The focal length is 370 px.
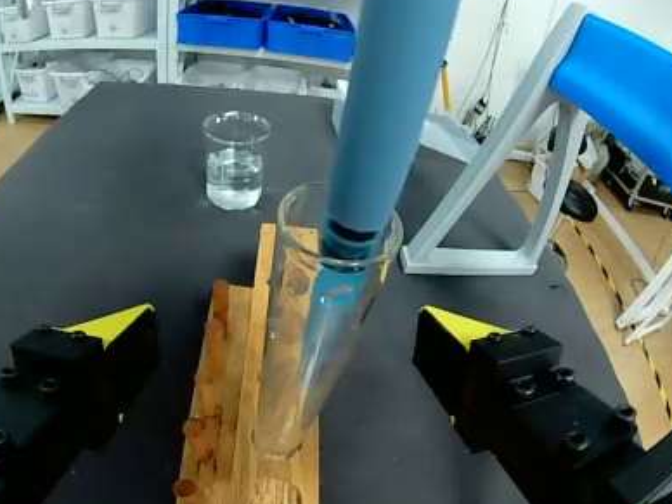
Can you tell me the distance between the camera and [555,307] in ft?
1.132

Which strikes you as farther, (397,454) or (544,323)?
(544,323)

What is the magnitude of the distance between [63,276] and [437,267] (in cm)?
34.2

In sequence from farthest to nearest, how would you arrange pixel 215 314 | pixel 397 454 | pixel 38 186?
pixel 38 186 > pixel 215 314 > pixel 397 454

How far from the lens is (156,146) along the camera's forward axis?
412mm

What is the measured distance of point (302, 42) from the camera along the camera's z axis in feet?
4.711

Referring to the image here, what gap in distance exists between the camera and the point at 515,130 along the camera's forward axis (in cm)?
24.6

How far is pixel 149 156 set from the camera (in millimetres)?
393

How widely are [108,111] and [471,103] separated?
97.64 inches

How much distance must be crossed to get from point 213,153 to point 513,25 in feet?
8.396

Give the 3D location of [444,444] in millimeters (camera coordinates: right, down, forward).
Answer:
(81, 142, 231)

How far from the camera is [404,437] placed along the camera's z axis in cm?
23.3

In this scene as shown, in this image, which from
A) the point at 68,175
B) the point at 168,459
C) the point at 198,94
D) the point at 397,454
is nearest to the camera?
the point at 168,459

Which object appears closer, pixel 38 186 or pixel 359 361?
pixel 359 361

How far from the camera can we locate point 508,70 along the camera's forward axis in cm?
219.6

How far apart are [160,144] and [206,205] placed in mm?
140

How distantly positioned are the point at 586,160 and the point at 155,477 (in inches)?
113.32

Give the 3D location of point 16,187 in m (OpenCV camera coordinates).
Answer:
(-0.364, -0.055, 0.297)

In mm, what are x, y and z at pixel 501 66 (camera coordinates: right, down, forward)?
(1228, -1240, 2173)

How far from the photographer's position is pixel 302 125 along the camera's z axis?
0.522m

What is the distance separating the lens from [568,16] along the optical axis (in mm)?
186

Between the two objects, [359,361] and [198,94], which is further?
[198,94]

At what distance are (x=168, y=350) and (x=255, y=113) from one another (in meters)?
0.405
